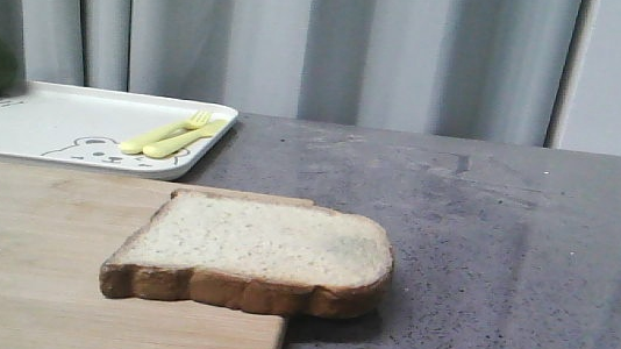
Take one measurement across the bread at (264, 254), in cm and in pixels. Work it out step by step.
Actual size ≈ 13.8 cm
Edges: (126, 239), (392, 268)
Size in the image = √((392 − 126)² + (268 − 239)²) = 268 px
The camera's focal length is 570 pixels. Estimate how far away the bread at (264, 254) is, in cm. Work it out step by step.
Distance from the camera = focal length × actual size / size in the image = 570 × 13.8 / 268 = 29.4 cm
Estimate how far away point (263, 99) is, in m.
0.767
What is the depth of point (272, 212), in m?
0.351
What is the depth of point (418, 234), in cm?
43.4
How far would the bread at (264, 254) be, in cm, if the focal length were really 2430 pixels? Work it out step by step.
Distance from the camera = focal length × actual size / size in the image = 2430 × 13.8 / 268 = 125.1 cm
